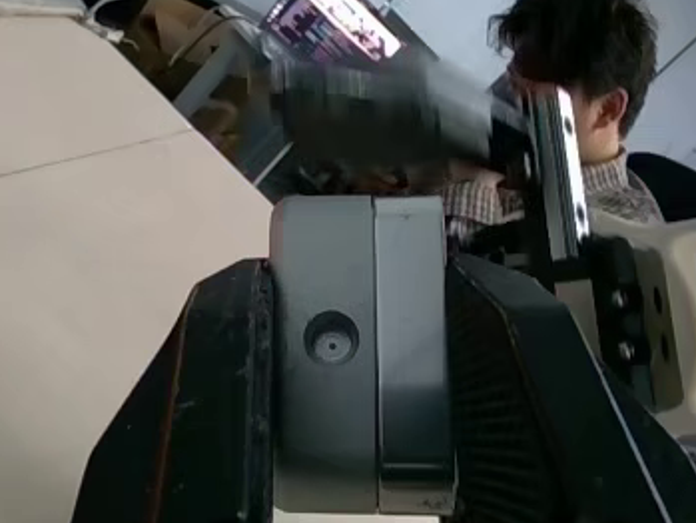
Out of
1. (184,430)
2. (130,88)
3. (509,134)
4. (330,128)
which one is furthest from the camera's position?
(130,88)

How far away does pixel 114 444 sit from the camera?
6.8cm

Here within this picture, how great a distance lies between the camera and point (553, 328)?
0.078m

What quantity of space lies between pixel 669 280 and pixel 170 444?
4.91 inches

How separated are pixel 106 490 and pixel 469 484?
4.0cm

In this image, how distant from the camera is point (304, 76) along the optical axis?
4.56 inches

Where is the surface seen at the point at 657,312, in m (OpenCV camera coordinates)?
(0.060, 0.010, 0.161)

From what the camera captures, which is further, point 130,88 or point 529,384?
point 130,88

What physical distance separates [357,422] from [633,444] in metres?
0.032

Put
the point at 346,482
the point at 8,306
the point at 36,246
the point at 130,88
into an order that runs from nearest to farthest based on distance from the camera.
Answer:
the point at 346,482 → the point at 8,306 → the point at 36,246 → the point at 130,88

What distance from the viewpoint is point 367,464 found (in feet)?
0.295

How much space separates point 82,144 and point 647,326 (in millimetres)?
435

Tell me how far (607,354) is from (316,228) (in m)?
0.083

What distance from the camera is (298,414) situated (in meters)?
0.091

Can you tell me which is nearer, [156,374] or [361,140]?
[156,374]

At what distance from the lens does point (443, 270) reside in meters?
0.097

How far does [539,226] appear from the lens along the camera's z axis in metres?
0.167

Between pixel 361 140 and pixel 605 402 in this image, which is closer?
pixel 605 402

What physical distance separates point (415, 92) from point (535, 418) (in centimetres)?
7.3

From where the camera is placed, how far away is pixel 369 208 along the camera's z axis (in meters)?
0.099

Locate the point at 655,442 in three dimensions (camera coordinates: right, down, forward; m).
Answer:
(0.025, 0.015, 0.068)

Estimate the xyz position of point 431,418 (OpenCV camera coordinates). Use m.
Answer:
(0.009, 0.018, 0.091)

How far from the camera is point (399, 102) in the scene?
12.7 centimetres
